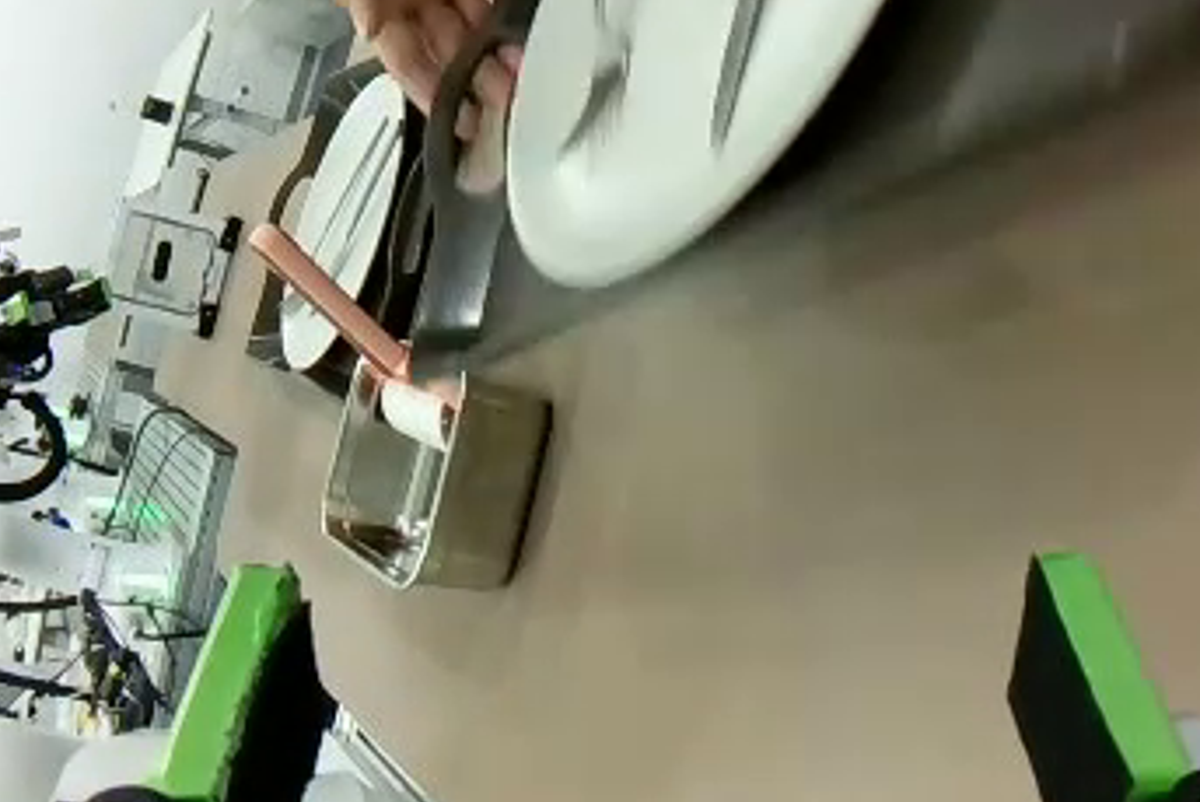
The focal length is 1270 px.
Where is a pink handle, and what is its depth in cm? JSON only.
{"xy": [267, 239], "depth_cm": 64.7}
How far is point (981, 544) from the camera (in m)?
0.389
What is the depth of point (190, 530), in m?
2.108
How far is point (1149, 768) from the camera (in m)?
0.096
